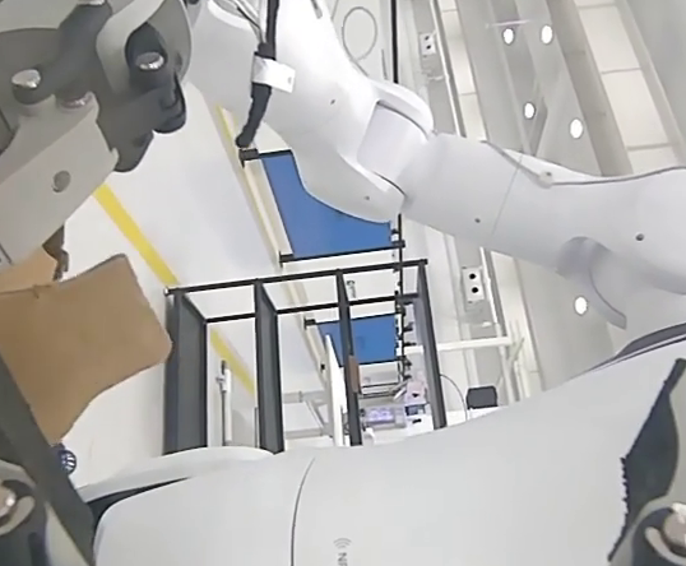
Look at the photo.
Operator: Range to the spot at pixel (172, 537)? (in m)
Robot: 0.49
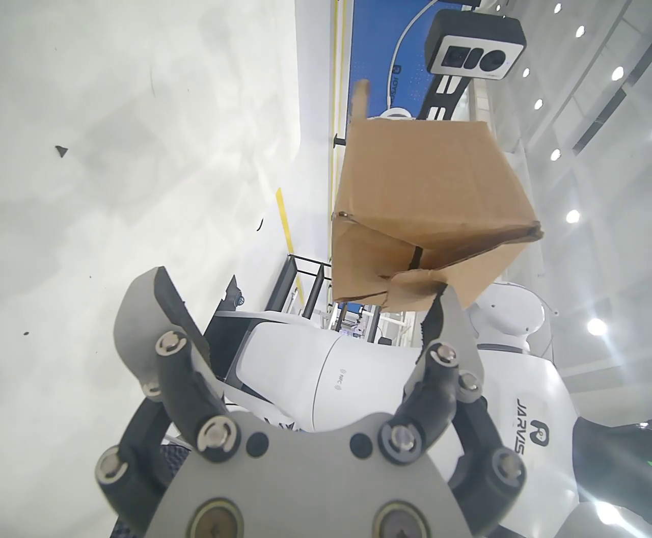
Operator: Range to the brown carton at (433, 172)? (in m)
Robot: 0.11
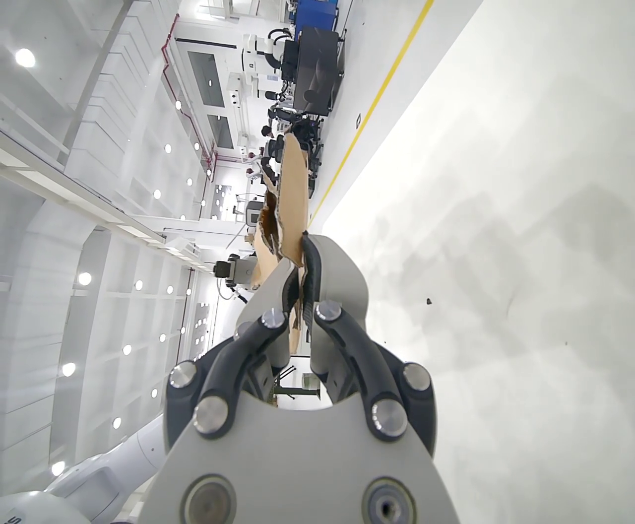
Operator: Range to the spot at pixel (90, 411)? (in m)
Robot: 3.53
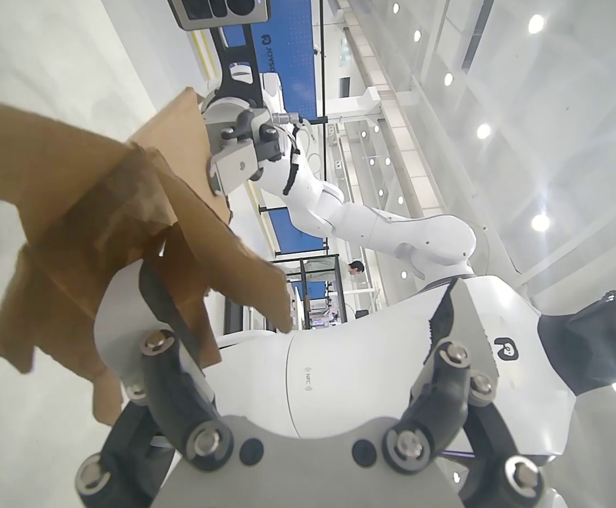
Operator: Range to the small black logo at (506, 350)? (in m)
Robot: 0.34
